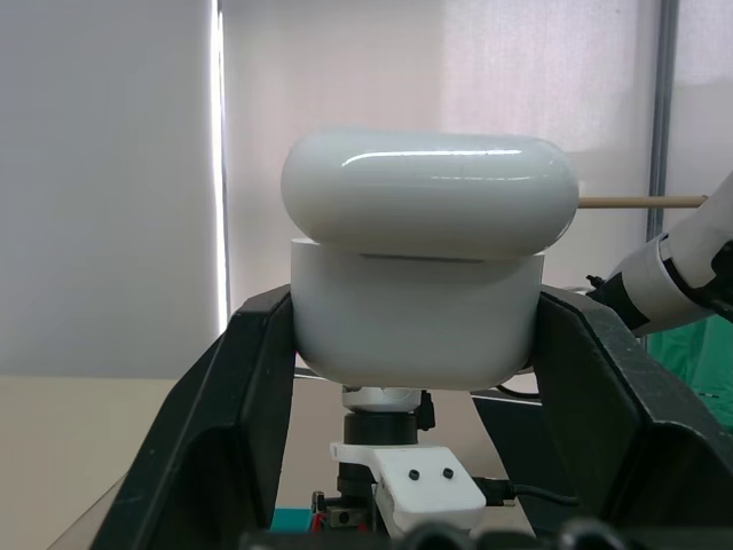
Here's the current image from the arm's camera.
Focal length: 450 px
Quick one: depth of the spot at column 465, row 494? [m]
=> 0.239 metres or so.
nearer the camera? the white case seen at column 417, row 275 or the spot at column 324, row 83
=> The white case seen at column 417, row 275 is closest.
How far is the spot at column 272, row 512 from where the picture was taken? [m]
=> 0.073 metres, roughly.
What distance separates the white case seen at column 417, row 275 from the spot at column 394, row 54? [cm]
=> ~92.6 centimetres
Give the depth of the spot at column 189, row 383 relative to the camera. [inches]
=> Roughly 2.6 inches.
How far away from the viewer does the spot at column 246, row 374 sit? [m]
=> Around 0.066 metres.
